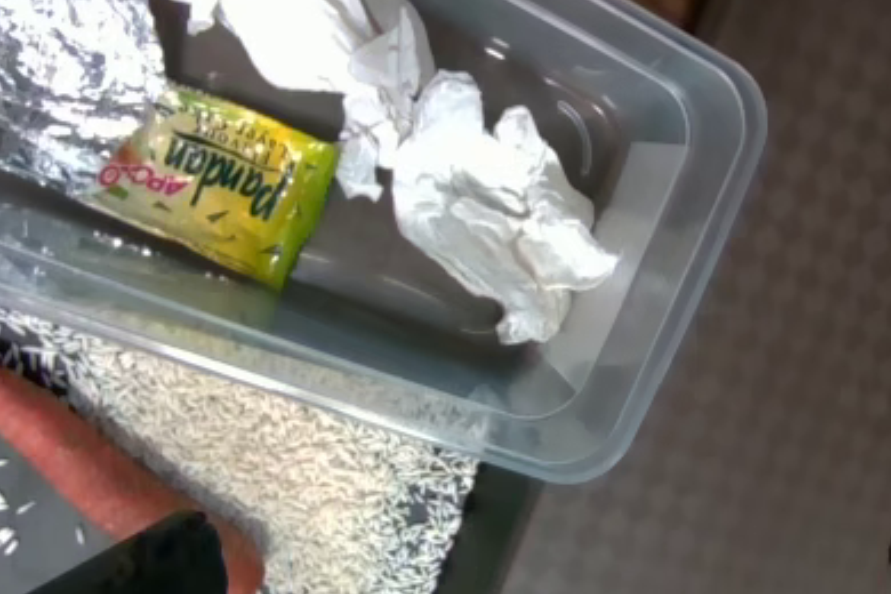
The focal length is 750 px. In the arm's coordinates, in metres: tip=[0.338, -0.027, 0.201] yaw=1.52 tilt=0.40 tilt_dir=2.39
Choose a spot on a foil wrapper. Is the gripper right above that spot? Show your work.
Foil wrapper: at (49, 81)
Going straight down, the gripper lands at: (414, 290)
Gap right in the image ~ -0.117 m
Gap up in the image ~ 0.074 m
Image right, in the arm's axes = (cos(yaw), sin(yaw)) = (cos(1.52), sin(1.52)) = (0.051, 0.999)
Image up, in the arm's axes = (-sin(yaw), cos(yaw)) = (-0.999, 0.051)
Move = gap right * image right + gap up * image up = -0.117 * (0.051, 0.999) + 0.074 * (-0.999, 0.051) = (-0.080, -0.113) m
Goal = tip + move = (0.338, -0.027) + (-0.080, -0.113) = (0.258, -0.140) m
Length of the move = sqrt((-0.080)**2 + (-0.113)**2) = 0.138 m
Lined up (within 0.02 m)? 0.138 >= 0.02, so no
